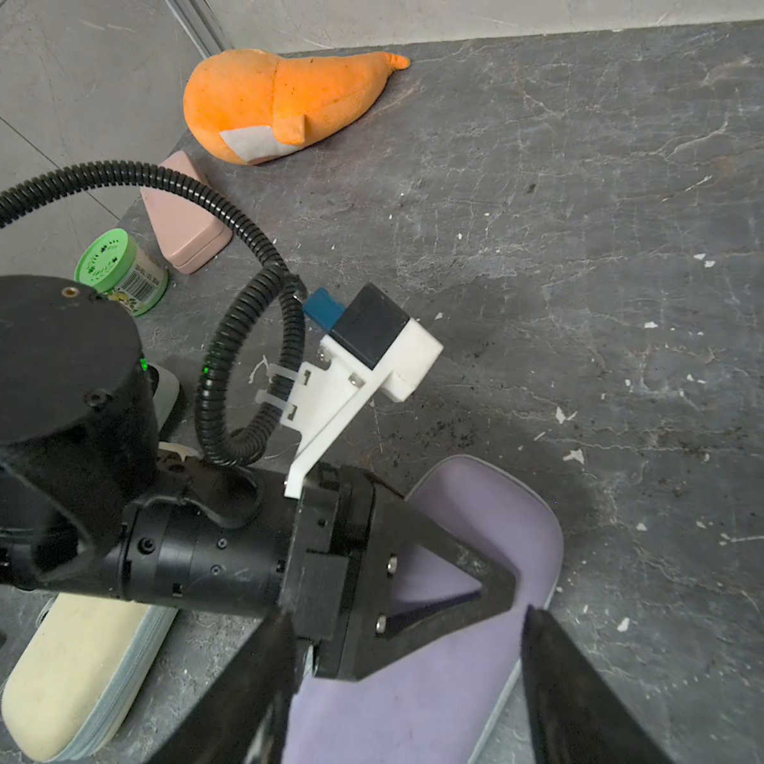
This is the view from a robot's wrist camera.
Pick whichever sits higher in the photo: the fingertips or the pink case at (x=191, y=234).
The pink case at (x=191, y=234)
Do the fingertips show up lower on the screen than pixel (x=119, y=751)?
No
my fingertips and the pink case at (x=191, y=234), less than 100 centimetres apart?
Yes
